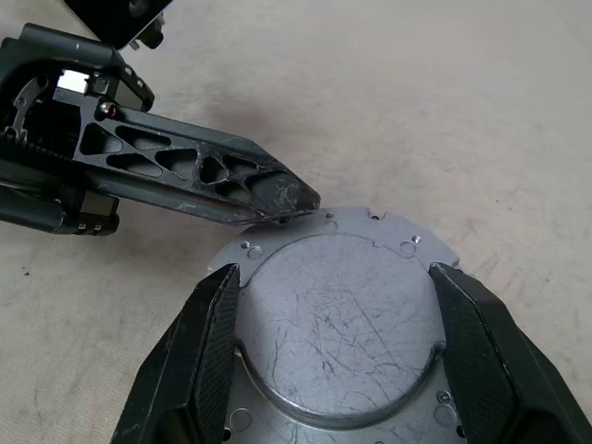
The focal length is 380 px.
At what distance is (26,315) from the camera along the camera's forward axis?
14.1cm

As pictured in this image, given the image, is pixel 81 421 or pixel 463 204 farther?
pixel 463 204

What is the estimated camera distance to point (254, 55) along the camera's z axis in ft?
0.868

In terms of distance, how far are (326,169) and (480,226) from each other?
77 mm

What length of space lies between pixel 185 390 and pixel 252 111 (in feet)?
0.606

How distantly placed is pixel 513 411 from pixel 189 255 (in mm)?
125

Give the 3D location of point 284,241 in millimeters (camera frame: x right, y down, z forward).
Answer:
(-4, 6, 117)

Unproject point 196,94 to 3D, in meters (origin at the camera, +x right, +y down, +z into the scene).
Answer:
(-0.062, -0.080, 0.232)

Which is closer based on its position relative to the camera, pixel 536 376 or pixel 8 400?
pixel 536 376

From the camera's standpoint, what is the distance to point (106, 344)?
13.3 centimetres

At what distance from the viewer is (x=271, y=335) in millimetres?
97

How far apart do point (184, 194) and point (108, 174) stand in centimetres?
2.3

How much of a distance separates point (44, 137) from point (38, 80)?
0.016 meters

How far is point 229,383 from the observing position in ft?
0.292

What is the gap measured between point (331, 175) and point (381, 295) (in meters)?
0.096

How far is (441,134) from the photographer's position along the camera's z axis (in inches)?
8.13

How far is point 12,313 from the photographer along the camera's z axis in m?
0.142

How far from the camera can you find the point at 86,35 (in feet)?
0.426

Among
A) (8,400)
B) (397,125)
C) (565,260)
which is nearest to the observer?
(8,400)

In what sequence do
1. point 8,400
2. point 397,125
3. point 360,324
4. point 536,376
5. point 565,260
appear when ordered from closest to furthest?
point 536,376 < point 360,324 < point 8,400 < point 565,260 < point 397,125

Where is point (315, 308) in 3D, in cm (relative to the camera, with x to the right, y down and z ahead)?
(0.5, 2.3, 10.1)

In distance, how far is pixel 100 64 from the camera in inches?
4.35

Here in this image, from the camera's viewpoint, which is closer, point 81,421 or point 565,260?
point 81,421
